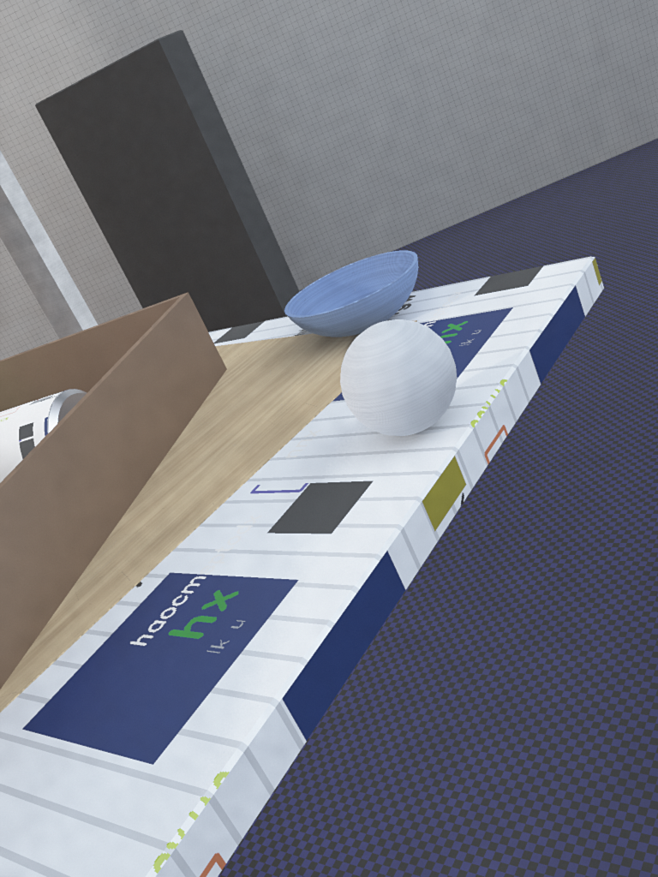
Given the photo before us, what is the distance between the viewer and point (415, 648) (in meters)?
1.32

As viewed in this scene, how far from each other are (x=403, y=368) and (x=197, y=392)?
0.911ft

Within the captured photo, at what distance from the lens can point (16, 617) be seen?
467 mm

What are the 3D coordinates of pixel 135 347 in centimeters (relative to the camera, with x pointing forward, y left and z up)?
(63.8, 14.2, 6.7)

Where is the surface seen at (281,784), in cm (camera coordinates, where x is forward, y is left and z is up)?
(119.1, 6.5, -47.3)

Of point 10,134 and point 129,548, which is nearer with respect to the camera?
point 129,548

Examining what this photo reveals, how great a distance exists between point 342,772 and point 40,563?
790mm

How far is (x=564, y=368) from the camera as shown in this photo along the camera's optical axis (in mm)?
1927

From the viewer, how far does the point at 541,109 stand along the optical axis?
3.19 metres

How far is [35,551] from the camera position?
1.616 ft

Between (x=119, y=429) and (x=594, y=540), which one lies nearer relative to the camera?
(x=119, y=429)

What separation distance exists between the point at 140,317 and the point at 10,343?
2961mm

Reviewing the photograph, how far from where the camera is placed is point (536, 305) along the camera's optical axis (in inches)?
23.76

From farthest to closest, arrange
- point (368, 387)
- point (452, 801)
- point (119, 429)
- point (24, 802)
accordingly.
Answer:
point (452, 801)
point (119, 429)
point (368, 387)
point (24, 802)

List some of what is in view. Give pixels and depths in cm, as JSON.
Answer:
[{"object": "bowl", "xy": [352, 289], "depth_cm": 75.7}]

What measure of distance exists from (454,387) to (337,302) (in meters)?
0.28

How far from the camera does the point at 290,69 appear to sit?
122.10 inches

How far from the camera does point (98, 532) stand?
1.795 feet
